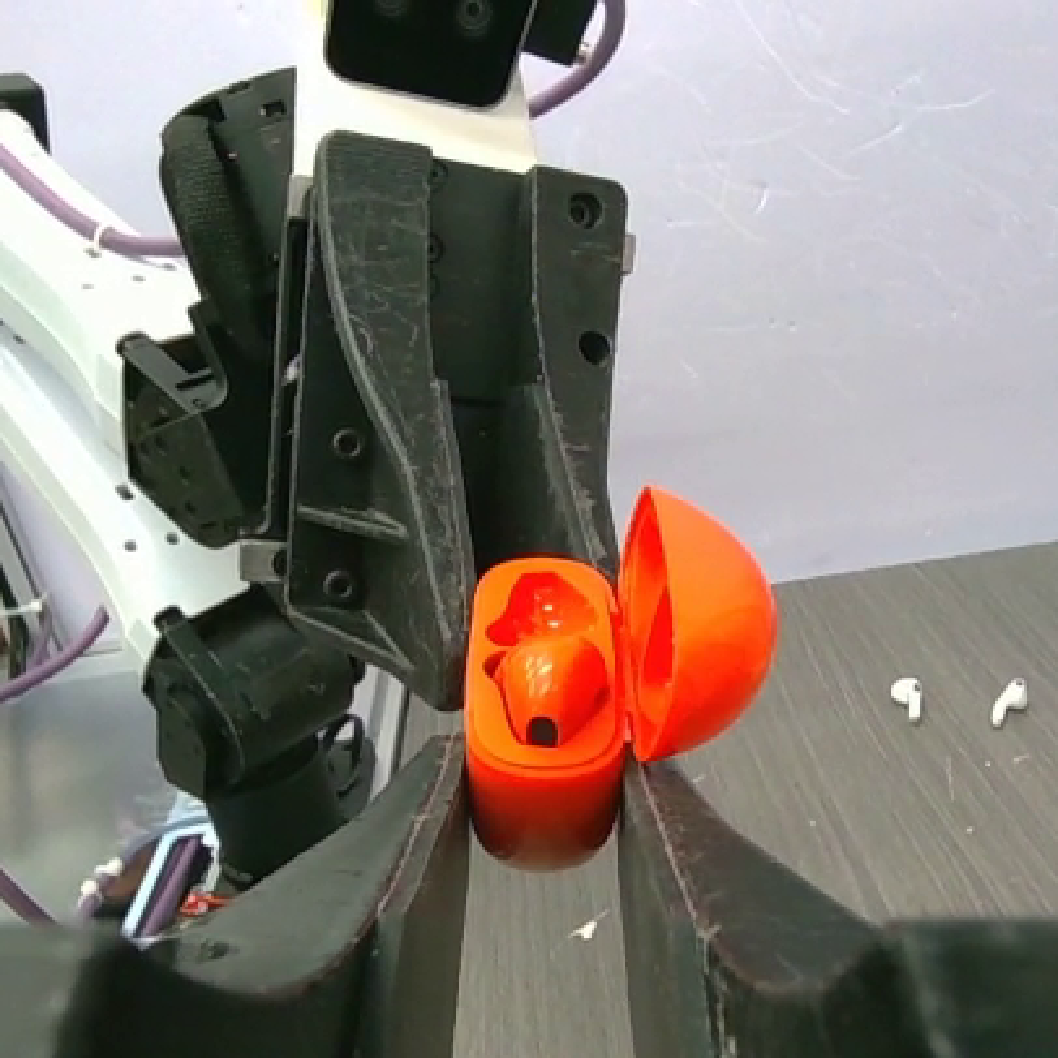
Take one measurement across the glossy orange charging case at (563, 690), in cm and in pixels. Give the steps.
Physical size ≈ 4.6 cm
Edge pixels: (470, 778), (728, 535)
Size in the image = √((728 - 470)² + (778 - 535)²) = 354 px
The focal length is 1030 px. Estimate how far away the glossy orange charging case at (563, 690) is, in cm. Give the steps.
Distance from the camera = focal length × physical size / size in the image = 1030 × 4.6 / 354 = 13.4 cm
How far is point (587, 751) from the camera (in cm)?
13.2
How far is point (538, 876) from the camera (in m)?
0.499
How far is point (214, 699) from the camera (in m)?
0.430
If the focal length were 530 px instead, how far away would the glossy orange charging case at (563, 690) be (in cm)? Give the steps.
Distance from the camera = focal length × physical size / size in the image = 530 × 4.6 / 354 = 6.9 cm
